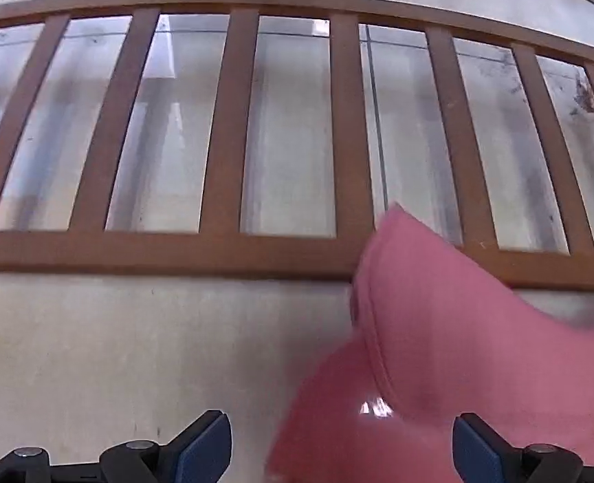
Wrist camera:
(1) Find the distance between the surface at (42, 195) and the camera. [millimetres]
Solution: 336 mm
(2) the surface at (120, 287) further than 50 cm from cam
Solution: No
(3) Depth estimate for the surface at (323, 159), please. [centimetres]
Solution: 36.5 cm
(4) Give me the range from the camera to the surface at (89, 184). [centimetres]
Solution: 28.5 cm
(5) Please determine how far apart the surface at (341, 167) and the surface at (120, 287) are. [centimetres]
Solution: 15.5 cm
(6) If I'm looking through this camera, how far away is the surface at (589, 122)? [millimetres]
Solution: 388 mm
